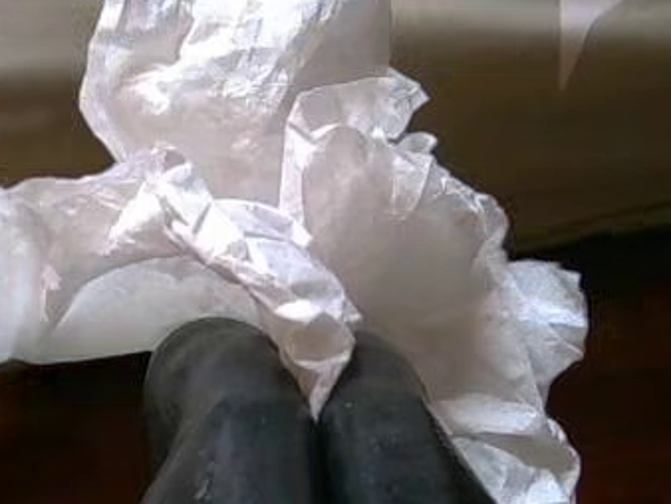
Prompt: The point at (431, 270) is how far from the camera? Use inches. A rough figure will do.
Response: About 5in.

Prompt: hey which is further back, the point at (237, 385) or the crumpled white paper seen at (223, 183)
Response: The crumpled white paper seen at (223, 183).

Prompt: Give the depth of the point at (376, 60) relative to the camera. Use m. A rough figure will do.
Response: About 0.12m.

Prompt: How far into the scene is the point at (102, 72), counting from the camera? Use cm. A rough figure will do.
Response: About 12cm.

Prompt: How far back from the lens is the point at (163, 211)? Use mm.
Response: About 103mm.

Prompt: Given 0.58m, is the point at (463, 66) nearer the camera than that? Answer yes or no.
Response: Yes.

